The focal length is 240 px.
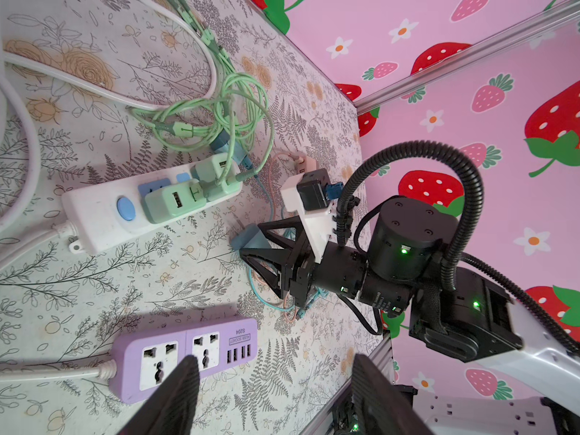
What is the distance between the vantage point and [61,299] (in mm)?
188

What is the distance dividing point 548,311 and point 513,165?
1.078 feet

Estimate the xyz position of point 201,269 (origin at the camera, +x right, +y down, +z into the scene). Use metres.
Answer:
(-0.110, 0.060, 0.291)

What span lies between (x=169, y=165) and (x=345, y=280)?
0.763 ft

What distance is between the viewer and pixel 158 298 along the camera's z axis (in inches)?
9.78

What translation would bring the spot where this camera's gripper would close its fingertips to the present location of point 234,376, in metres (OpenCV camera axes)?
(-0.068, 0.142, 0.216)

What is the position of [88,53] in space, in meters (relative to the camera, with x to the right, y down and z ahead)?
(-0.194, -0.148, 0.230)

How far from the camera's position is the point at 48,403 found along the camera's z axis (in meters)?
0.173

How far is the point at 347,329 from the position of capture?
0.566 m

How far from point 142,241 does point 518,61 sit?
0.897 meters

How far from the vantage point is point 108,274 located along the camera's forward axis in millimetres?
216

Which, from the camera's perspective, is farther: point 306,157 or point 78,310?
point 306,157

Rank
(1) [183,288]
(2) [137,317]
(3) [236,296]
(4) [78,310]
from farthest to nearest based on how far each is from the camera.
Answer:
(3) [236,296] → (1) [183,288] → (2) [137,317] → (4) [78,310]

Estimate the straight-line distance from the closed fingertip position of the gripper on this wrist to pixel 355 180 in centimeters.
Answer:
14.7

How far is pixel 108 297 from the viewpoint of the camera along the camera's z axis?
21.3 centimetres

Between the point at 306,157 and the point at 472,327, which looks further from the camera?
the point at 306,157

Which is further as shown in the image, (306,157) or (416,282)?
(306,157)

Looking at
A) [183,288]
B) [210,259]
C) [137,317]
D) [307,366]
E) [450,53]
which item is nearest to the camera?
[137,317]

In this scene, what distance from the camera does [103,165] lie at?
226mm

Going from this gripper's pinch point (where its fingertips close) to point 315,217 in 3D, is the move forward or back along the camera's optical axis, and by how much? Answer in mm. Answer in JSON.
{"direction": "forward", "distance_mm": 150}

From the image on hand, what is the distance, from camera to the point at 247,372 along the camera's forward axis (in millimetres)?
326

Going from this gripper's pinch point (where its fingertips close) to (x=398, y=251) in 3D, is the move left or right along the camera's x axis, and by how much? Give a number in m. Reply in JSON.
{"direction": "right", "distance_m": 0.098}

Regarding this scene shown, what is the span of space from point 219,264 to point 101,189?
15.5cm

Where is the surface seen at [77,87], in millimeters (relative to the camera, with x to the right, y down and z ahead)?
(-196, -113, 219)

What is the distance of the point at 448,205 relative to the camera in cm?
71.3

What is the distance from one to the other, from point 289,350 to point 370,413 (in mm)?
351

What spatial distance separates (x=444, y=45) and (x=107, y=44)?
762mm
